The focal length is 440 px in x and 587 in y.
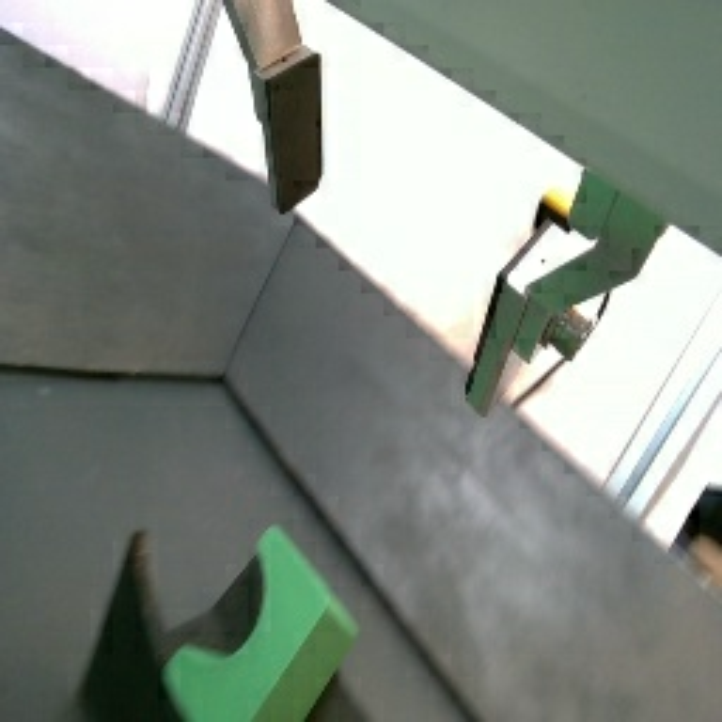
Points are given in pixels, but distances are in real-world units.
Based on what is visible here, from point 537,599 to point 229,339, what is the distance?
1.210 ft

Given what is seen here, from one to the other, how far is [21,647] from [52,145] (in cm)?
30.3

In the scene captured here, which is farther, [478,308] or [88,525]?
[478,308]

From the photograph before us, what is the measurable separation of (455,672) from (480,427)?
0.18m

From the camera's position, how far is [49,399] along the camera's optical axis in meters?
0.34

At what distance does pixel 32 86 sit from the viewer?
0.36 m

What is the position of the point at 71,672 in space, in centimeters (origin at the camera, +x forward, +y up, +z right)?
(21.7, -11.5, -13.9)

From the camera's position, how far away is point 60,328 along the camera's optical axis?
36.2cm

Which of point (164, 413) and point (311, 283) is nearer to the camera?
point (164, 413)

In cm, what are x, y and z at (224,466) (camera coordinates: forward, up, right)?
(39.9, -7.0, -11.6)

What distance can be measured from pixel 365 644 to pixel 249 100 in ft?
2.48

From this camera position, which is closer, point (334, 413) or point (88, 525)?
point (88, 525)

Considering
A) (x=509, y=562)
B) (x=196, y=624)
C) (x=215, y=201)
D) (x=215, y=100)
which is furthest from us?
(x=215, y=100)

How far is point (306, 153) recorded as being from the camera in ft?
0.50

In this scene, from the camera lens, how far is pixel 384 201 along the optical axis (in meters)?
0.66

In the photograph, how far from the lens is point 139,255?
0.42 m

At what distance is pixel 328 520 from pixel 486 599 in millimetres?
147

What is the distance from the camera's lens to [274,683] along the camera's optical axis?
0.16 meters

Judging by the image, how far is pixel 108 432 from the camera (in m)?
0.35

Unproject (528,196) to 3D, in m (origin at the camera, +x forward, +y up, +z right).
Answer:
(0.548, 0.157, 0.220)

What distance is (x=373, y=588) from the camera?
38.8cm

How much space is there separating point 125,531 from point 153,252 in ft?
0.74

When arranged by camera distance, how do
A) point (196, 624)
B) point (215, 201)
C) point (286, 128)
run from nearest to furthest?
1. point (286, 128)
2. point (196, 624)
3. point (215, 201)
